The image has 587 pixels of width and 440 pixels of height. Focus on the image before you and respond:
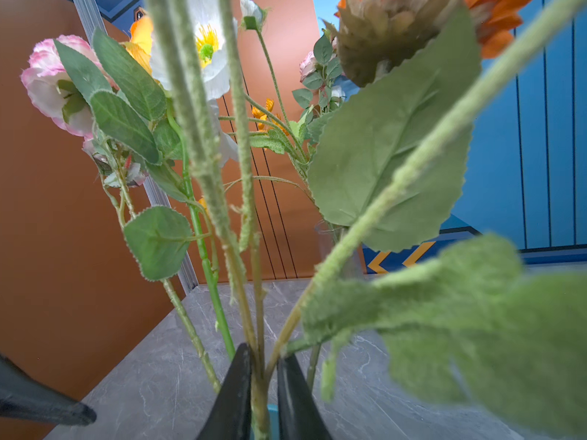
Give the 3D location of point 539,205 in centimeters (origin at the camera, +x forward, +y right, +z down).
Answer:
(56.5, 49.0, -2.9)

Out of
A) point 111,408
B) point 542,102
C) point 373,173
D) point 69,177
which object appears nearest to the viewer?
point 373,173

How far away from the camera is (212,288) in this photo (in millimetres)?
149

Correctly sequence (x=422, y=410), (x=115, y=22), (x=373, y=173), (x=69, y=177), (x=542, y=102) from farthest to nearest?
(x=115, y=22) → (x=69, y=177) → (x=542, y=102) → (x=422, y=410) → (x=373, y=173)

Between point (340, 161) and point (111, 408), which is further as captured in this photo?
point (111, 408)

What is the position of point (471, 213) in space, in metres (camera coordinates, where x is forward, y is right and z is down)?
(0.601, 0.389, -0.014)

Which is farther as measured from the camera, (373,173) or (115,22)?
(115,22)

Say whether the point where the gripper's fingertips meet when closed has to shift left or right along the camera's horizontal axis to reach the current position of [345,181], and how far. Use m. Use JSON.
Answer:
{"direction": "right", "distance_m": 0.039}

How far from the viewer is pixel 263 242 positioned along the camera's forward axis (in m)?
0.77

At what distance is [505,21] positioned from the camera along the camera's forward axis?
131 millimetres

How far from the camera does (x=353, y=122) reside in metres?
0.12

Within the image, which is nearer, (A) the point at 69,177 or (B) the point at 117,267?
(A) the point at 69,177

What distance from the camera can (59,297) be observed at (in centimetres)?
51.7

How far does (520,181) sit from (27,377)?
74.8 cm

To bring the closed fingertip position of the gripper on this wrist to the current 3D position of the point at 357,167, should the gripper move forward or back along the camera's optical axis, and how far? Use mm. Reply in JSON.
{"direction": "forward", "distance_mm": 31}

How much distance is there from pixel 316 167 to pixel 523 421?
0.340ft

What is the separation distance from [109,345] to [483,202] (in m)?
0.96

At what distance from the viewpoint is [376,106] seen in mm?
112

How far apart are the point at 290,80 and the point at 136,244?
60.0cm

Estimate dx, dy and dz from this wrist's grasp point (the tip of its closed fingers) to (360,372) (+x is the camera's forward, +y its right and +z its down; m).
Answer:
(0.326, 0.117, 0.181)

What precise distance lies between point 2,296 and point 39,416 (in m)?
0.58

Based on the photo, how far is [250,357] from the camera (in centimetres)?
8.5

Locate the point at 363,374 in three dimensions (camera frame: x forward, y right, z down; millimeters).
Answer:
(417, 107, 230)

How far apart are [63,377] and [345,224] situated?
746mm

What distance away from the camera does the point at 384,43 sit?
5.01 inches

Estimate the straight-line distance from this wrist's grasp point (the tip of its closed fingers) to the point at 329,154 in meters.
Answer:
0.09

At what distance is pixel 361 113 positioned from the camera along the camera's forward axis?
115mm
